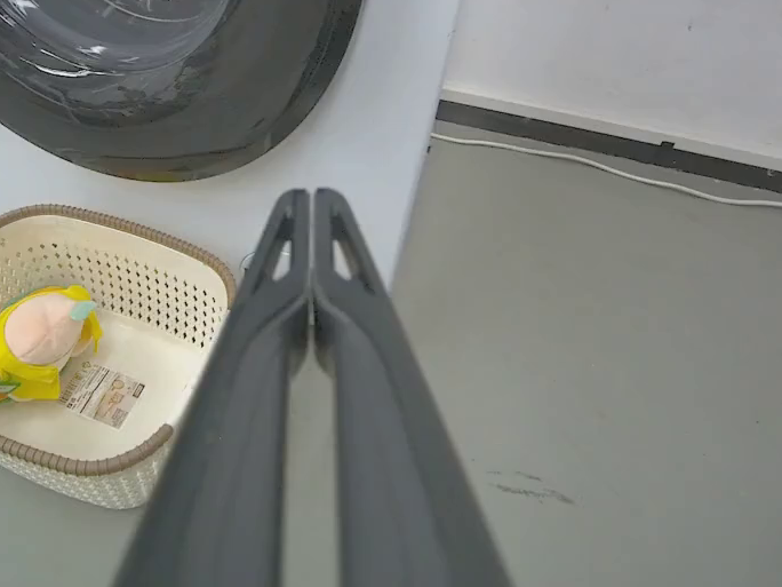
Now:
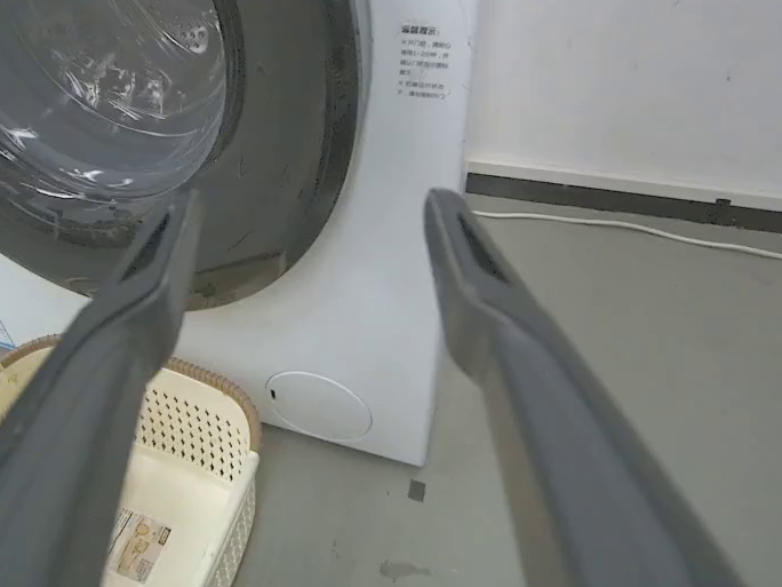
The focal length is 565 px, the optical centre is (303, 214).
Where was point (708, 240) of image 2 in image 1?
[650, 179]
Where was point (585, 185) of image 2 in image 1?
[548, 119]
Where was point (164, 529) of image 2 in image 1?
[138, 385]
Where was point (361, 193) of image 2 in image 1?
[353, 77]
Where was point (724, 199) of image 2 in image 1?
[668, 142]
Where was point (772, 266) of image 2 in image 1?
[703, 206]
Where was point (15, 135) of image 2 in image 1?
[16, 3]
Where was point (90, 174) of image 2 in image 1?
[95, 49]
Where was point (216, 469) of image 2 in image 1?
[189, 337]
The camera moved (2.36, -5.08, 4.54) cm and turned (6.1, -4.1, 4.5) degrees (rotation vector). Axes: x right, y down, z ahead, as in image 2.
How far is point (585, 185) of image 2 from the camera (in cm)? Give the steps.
Same point in image 1: (548, 119)
Lens distortion: small
With the camera's turn undone = (548, 119) rotated by (-6.1, 4.1, -4.5) degrees = (588, 157)
Shift in y = 157 - 185 = -28 px
Pixels from centre = 157 - 214 = -57 px
Depth = (focal length × move down - pixels from centre × move ahead) / shift = (565 × (-5.08) - (-57) × 4.54) / (-28) = (-2870.2 - (-258.78)) / (-28) = -2611.42 / (-28) = 93.3 cm
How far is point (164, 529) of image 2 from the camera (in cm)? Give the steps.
Same point in image 1: (138, 385)
Lens distortion: small
With the camera's turn undone = (138, 385) rotated by (-6.1, 4.1, -4.5) degrees = (192, 461)
Shift in y = 461 - 529 = -68 px
Pixels from centre = 461 - 214 = 247 px
Depth = (focal length × move down - pixels from centre × move ahead) / shift = (565 × (-5.08) - 247 × 4.54) / (-68) = (-2870.2 - 1121.38) / (-68) = -3991.58 / (-68) = 58.7 cm
